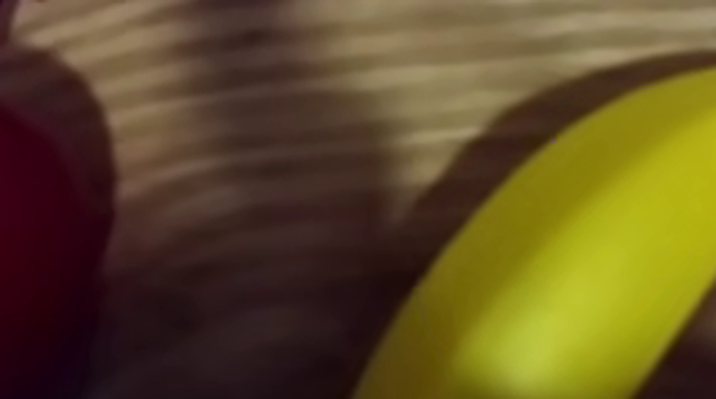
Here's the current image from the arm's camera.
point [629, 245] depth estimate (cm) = 9.4
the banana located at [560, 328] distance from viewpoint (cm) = 9.5
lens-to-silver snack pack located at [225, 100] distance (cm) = No silver snack pack visible
